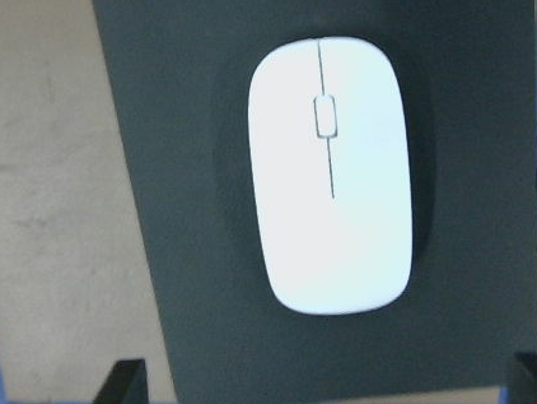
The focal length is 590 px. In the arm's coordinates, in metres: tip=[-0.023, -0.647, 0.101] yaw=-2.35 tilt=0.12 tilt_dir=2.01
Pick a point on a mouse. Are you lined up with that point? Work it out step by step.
Mouse: at (326, 111)
Going straight down, the gripper lands at: (319, 262)
Gap right in the picture ≈ 0.003 m
Gap up in the picture ≈ 0.062 m
Picture right, in the arm's axes = (cos(yaw), sin(yaw)) = (cos(-2.35), sin(-2.35)) = (-0.703, -0.711)
Picture up, in the arm's axes = (-sin(yaw), cos(yaw)) = (0.711, -0.703)
Move = gap right * picture right + gap up * picture up = 0.003 * (-0.703, -0.711) + 0.062 * (0.711, -0.703) = (0.042, -0.046) m
Target = tip + move = (-0.023, -0.647) + (0.042, -0.046) = (0.019, -0.693) m
Distance to move = sqrt(0.042^2 + (-0.046)^2) = 0.062 m
Lined up (within 0.02 m)? 0.062 >= 0.02, so no
